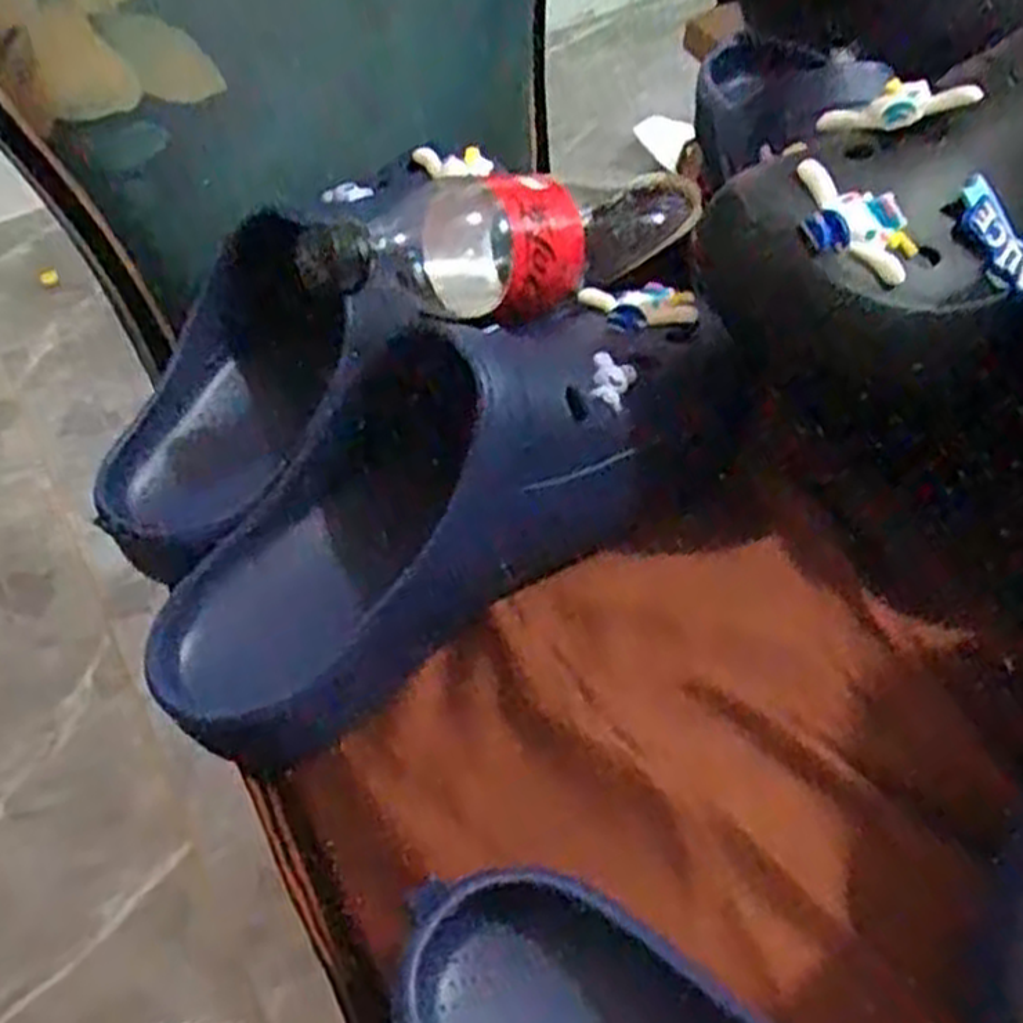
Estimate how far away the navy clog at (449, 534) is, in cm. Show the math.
Endpoints: (155, 696), (707, 306)
True size ≈ 29.1 cm
Size in pixels = √((707 - 155)² + (696 - 306)²) = 676 px
Focal length ≈ 1060 px
Distance = focal length · true size / size in pixels = 1060 · 29.1 / 676 = 45.6 cm
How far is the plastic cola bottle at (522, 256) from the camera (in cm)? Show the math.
Endpoints: (302, 238), (685, 236)
True size ≈ 18.8 cm
Size in pixels = √((685 - 302)² + (238 - 236)²) = 383 px
Distance = focal length · true size / size in pixels = 1060 · 18.8 / 383 = 52.0 cm
